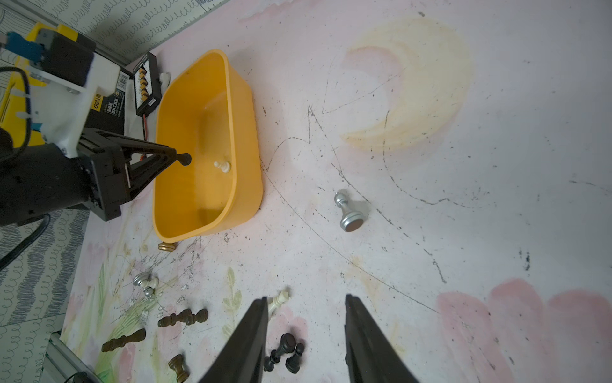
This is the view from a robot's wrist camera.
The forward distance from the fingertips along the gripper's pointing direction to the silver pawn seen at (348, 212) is 4.7 inches.
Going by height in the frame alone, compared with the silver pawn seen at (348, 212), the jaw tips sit lower.
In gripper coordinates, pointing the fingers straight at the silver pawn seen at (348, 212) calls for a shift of 1.7 inches to the right and 1.1 inches down.
